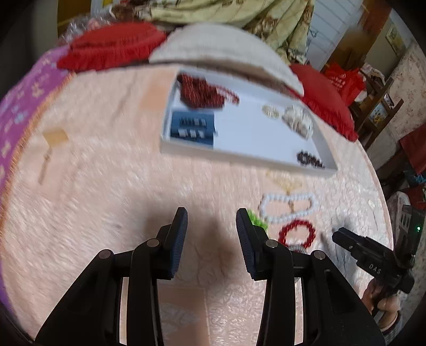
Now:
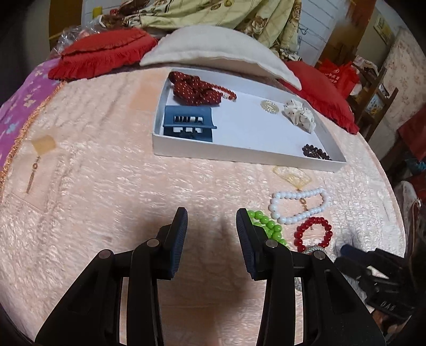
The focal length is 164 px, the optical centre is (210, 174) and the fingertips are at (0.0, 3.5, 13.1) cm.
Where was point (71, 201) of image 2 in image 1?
[84, 192]
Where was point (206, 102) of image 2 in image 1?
[210, 105]
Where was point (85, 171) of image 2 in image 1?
[96, 165]
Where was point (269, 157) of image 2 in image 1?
[263, 161]
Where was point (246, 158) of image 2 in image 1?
[242, 161]
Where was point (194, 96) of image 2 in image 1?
[199, 99]
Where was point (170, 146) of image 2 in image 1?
[175, 148]
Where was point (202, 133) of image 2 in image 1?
[205, 138]
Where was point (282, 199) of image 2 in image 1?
[271, 201]
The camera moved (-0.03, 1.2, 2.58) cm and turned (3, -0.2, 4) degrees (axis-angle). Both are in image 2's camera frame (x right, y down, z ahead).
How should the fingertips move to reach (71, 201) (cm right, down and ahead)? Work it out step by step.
Match in image 1: (84, 192)
Lens distortion: too large to triangulate
Depth ≈ 12.6 cm
Right of the camera ≈ -14.9 cm
Down from the camera ≈ 2.9 cm
From the fingertips = (right, down, depth) - fingertips = (-14.9, 2.9, 12.6) - (0.0, 3.5, 13.1) = (-14.9, -0.6, -0.5) cm
Would closing now pinch that exact spot? no
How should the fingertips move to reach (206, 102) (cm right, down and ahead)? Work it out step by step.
Match in image 1: (210, 105)
Lens distortion: too large to triangulate
Depth ≈ 24.3 cm
Right of the camera ≈ -0.7 cm
Down from the camera ≈ -11.4 cm
From the fingertips = (right, down, depth) - fingertips = (-0.7, -11.4, 24.3) - (0.0, 3.5, 13.1) = (-0.7, -14.9, 11.2) cm
Would closing now pinch that exact spot? no
